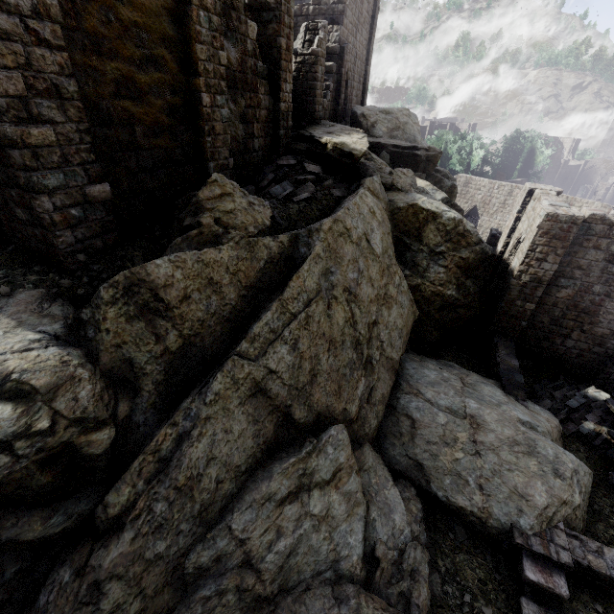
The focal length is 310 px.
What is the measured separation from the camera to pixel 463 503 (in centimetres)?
852

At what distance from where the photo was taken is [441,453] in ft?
31.0

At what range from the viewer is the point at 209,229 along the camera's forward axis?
6.64 meters

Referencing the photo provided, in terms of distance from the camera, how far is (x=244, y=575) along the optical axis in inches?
209

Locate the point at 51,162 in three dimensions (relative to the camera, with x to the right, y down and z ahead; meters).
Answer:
(-4.29, -2.42, 5.15)

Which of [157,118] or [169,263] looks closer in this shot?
[169,263]

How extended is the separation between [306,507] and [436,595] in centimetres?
421

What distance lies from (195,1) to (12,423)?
30.2ft

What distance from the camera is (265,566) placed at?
214 inches

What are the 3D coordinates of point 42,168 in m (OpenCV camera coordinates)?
(-4.35, -2.28, 5.05)

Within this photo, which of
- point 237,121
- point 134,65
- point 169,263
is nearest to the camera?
point 169,263

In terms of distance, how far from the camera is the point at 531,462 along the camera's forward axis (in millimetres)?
8797

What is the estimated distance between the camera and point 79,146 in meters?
5.50

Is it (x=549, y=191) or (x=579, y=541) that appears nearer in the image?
(x=579, y=541)

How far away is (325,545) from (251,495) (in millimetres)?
1951

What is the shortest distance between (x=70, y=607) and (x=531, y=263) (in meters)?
16.7

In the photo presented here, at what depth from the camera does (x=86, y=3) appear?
536 centimetres

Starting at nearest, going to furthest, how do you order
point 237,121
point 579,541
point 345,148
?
point 579,541, point 237,121, point 345,148

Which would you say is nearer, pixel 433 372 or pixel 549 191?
pixel 433 372

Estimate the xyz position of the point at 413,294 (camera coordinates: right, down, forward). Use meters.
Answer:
(4.60, -0.56, 13.31)

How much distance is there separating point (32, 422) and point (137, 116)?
20.7 ft

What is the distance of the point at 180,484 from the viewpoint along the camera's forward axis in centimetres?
478

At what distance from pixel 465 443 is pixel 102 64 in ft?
42.3
